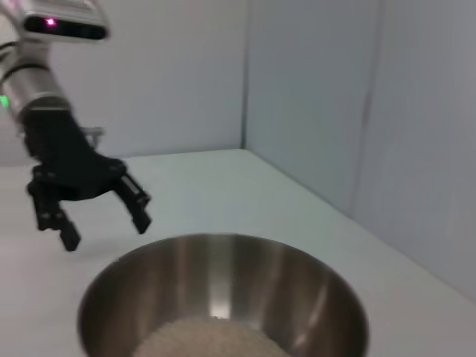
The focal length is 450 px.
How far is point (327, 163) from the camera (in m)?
0.761
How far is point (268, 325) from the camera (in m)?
0.451
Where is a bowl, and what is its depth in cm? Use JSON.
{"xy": [224, 285], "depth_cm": 47.2}
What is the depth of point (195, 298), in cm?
46.6
